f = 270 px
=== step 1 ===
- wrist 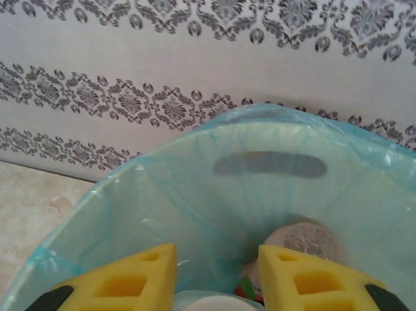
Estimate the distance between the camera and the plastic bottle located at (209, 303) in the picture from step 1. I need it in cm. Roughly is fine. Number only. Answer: 8
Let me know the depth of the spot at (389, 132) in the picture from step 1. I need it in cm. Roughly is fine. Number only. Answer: 29
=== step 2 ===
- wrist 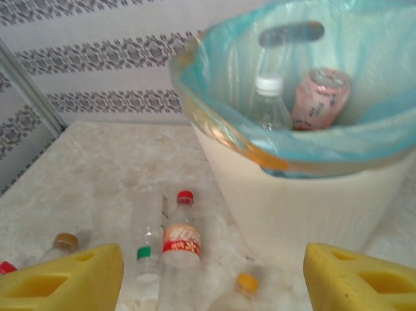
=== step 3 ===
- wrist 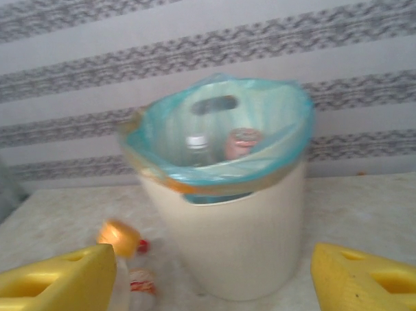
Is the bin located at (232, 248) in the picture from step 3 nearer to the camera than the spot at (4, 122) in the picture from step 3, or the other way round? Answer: bin located at (232, 248) in the picture from step 3
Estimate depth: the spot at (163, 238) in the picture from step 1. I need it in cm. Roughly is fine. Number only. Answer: 19
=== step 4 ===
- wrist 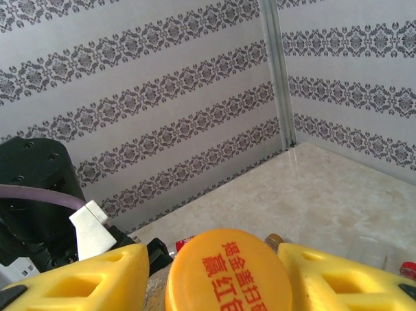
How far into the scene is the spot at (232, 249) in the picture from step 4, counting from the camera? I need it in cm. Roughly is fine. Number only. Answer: 8
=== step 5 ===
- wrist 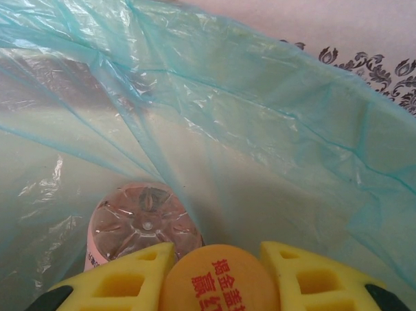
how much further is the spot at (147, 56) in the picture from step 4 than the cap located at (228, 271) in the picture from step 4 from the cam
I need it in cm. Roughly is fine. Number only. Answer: 64
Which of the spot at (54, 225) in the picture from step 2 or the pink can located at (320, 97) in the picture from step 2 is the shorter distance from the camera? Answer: pink can located at (320, 97) in the picture from step 2
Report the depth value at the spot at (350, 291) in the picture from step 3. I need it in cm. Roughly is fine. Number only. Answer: 7
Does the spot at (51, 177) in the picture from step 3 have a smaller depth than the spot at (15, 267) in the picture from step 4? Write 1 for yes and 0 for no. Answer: 0
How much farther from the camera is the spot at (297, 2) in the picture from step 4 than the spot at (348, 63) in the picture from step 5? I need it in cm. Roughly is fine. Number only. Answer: 51
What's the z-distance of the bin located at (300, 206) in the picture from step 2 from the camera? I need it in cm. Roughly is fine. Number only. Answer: 25
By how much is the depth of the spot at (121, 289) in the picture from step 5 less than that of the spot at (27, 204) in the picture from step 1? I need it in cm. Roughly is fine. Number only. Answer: 41
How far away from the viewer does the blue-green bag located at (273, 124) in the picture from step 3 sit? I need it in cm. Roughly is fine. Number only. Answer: 45
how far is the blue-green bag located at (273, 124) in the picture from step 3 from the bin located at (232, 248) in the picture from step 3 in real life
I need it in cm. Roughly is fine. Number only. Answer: 21
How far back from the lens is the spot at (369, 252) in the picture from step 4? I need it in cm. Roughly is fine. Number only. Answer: 53
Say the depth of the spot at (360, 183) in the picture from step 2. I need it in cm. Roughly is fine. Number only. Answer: 22
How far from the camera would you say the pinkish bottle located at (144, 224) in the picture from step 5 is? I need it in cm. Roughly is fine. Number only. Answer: 13
